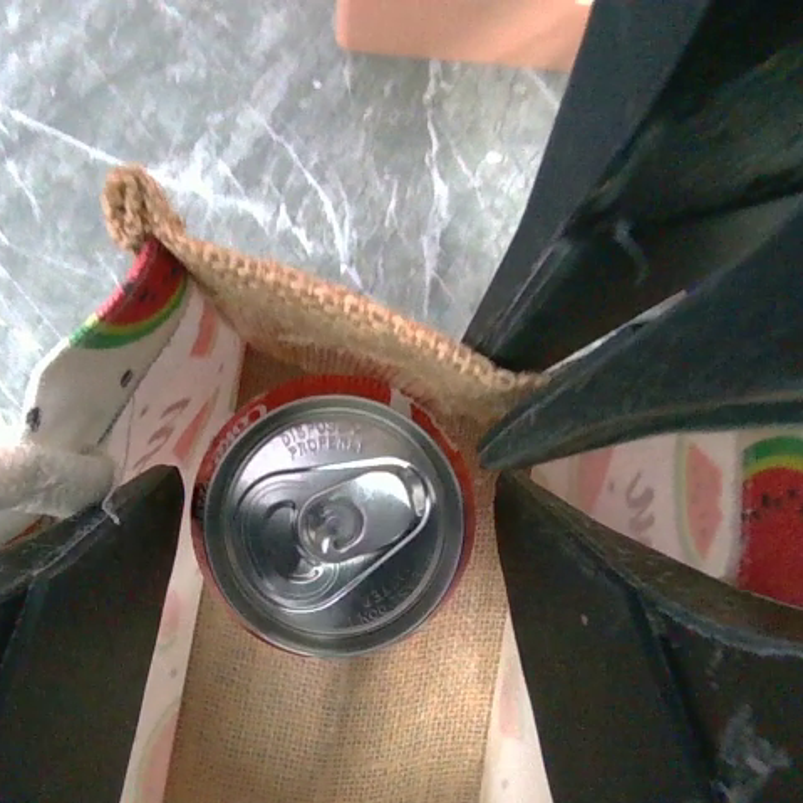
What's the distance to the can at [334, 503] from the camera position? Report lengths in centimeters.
About 13.3 cm.

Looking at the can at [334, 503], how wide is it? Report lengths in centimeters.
About 5.6 cm.

